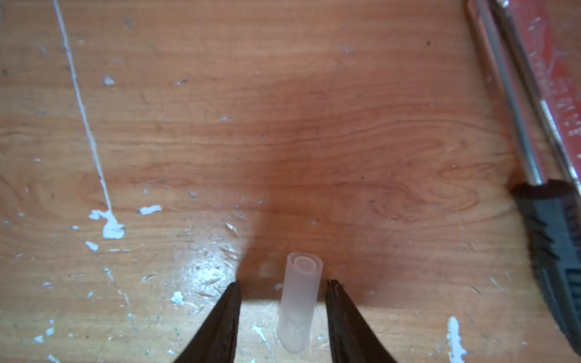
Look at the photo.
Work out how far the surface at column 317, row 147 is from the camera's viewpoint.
0.086 m
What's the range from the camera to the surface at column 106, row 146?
0.088 m
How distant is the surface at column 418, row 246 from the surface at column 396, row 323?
0.039 m
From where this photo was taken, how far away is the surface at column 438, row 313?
0.097 m
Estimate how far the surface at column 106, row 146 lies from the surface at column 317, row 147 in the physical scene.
0.091 m
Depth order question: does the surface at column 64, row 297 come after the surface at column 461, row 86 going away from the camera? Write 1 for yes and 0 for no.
1
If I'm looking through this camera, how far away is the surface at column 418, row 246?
0.092 m
